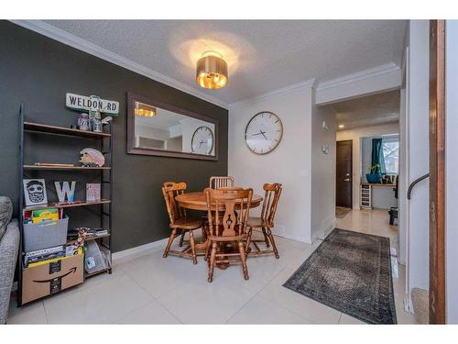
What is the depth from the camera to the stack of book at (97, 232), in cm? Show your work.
Opposite edges: (87, 232), (108, 232)
Real size across the line of sight ≈ 21.0 cm
Size in pixels = 108 - 87 = 21 px
Focal length ≈ 190 px
Distance = focal length × real size / size in pixels = 190 × 21.0 / 21 = 190.0 cm
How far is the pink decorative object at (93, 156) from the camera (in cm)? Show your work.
Opposite edges: (79, 160), (105, 160)
Real size across the line of sight ≈ 26.0 cm
Size in pixels = 105 - 79 = 26 px
Distance = focal length × real size / size in pixels = 190 × 26.0 / 26 = 190.0 cm
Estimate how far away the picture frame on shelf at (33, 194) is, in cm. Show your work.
Opposite edges: (34, 178), (34, 206)
Real size across the line of sight ≈ 23.3 cm
Size in pixels = 206 - 178 = 28 px
Distance = focal length × real size / size in pixels = 190 × 23.3 / 28 = 158.1 cm
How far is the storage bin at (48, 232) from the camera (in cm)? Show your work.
Opposite edges: (23, 238), (67, 231)
Real size across the line of sight ≈ 35.5 cm
Size in pixels = √((67 - 23)² + (238 - 231)²) = 45 px
Distance = focal length × real size / size in pixels = 190 × 35.5 / 45 = 149.9 cm
